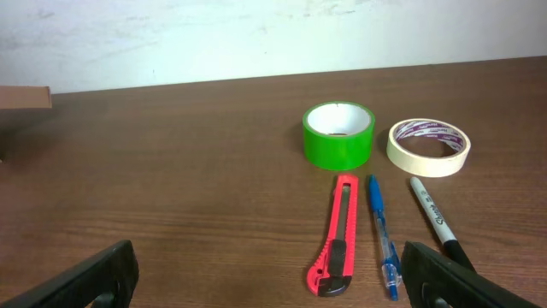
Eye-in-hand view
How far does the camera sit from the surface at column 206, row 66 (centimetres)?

61.2 cm

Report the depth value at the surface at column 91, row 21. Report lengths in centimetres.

57.3 cm

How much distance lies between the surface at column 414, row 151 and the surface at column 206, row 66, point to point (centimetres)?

45.6 cm

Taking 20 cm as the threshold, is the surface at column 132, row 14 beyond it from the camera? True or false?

True

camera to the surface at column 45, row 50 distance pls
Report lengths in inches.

24.5 in

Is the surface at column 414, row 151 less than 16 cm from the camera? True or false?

False

